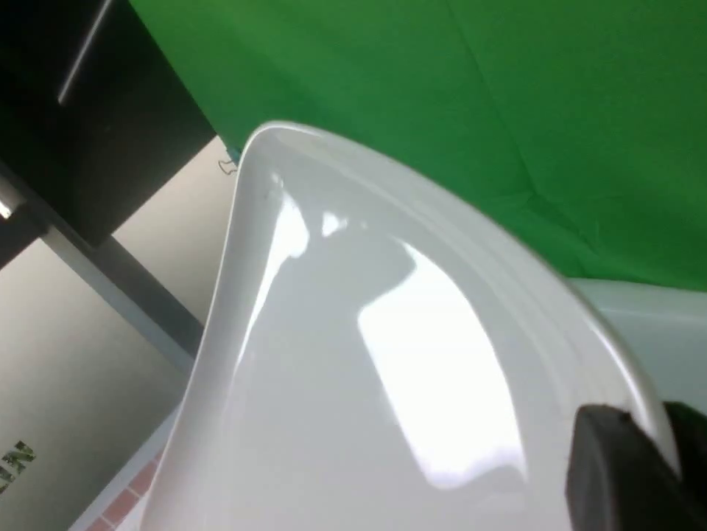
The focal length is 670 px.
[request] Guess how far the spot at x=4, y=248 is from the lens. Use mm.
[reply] 927 mm
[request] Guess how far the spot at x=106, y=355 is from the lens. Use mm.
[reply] 1754 mm
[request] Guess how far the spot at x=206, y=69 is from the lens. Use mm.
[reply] 600 mm
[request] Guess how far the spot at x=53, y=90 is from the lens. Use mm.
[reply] 780 mm
